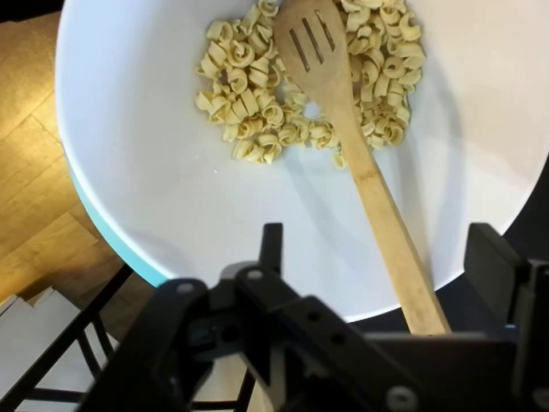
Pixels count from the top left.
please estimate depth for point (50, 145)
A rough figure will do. approx. 151 cm
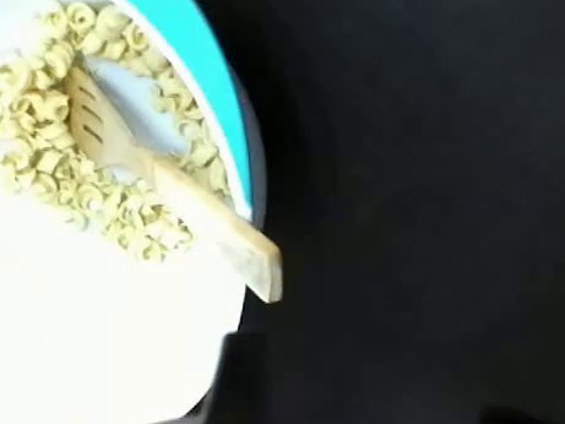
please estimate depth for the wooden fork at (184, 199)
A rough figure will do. approx. 47 cm
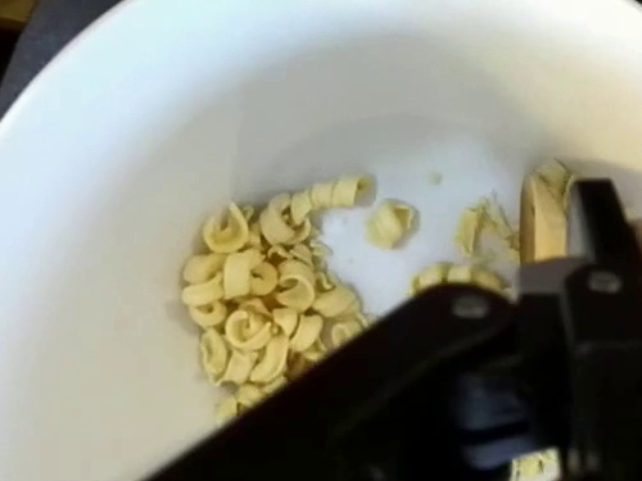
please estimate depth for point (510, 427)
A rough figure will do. approx. 12 cm
